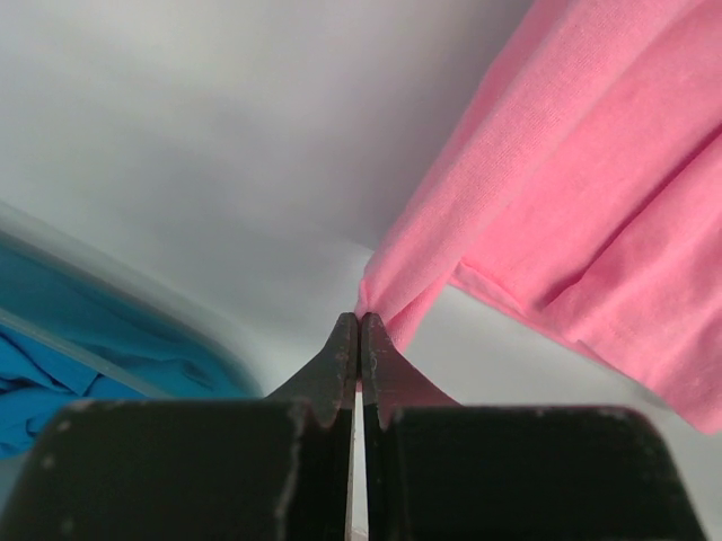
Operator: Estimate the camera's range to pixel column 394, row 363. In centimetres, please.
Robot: about 10.1 cm
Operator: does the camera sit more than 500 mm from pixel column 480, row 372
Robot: no
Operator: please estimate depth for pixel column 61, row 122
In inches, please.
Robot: about 9.0 in
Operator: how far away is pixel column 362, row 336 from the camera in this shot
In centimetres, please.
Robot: about 12.3 cm
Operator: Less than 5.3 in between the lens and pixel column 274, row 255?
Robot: no
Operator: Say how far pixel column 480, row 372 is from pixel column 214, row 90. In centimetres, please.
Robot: about 21.4 cm
